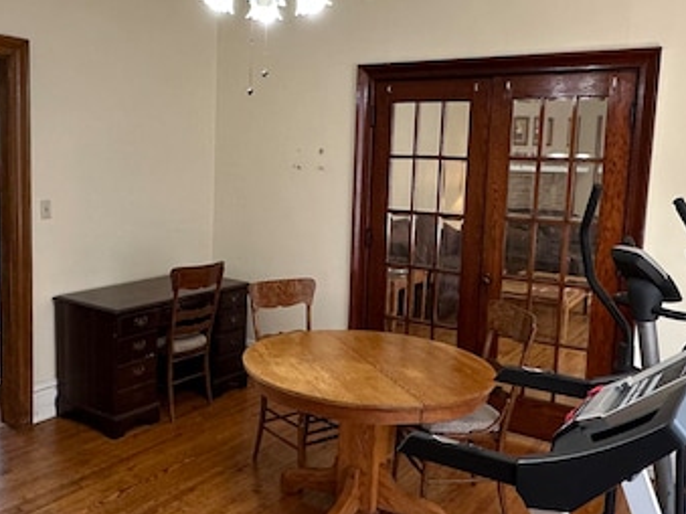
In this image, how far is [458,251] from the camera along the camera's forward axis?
3.99 meters

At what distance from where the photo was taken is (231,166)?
15.5 ft

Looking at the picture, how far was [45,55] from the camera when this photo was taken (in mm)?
3565

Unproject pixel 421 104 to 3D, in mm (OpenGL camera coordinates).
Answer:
(447, 896, -3997)

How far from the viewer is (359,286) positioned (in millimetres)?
4292

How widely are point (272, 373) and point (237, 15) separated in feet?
9.38

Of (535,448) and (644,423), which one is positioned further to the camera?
(535,448)

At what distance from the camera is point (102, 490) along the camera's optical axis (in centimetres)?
310

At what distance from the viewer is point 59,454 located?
343cm

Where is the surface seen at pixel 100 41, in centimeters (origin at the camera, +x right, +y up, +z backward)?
(-144, 127, -385)

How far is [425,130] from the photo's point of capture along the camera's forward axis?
4.00 m

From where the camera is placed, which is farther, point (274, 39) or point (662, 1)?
point (274, 39)

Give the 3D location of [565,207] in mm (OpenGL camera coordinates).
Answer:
(1145, 266, -3677)

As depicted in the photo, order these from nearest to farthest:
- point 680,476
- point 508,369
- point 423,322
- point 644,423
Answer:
point 644,423 < point 508,369 < point 680,476 < point 423,322

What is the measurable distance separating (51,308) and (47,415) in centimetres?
62

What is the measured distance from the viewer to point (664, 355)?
3.53m

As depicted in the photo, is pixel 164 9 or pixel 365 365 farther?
pixel 164 9

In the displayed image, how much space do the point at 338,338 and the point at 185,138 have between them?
2.06m

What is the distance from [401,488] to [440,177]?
172 cm

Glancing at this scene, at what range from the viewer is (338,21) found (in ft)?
13.6

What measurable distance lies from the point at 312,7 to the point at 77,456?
2518 millimetres

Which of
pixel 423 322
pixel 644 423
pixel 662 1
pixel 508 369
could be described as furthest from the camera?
pixel 423 322

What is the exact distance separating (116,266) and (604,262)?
2811mm
